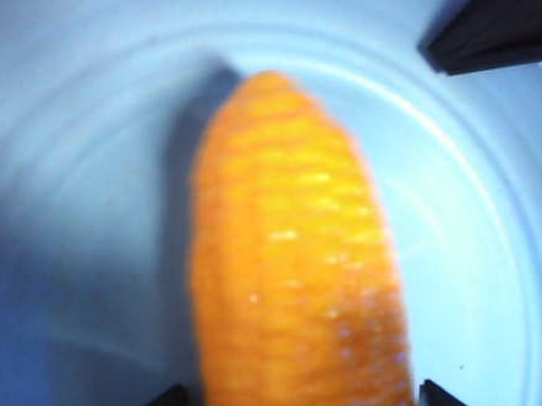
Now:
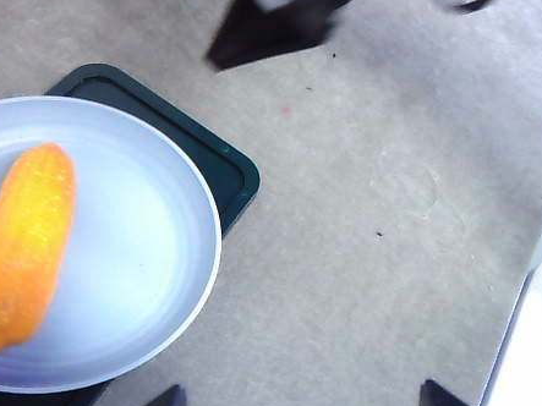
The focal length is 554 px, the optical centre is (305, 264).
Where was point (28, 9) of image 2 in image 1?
out of view
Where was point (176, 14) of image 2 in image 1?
out of view
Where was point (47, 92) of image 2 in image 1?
out of view
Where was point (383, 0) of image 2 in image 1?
out of view
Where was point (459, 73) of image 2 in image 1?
out of view
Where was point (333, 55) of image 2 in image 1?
out of view
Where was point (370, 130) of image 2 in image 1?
out of view
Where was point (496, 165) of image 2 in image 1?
out of view
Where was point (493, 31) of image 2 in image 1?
out of view
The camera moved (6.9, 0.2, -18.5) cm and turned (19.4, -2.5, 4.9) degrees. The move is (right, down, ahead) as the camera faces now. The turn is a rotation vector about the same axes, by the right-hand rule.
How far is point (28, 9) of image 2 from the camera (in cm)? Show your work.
Match in image 1: out of view, so can't triangulate
Depth ≈ 44.3 cm
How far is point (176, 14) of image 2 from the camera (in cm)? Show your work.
Match in image 1: out of view, so can't triangulate
Depth ≈ 48.9 cm
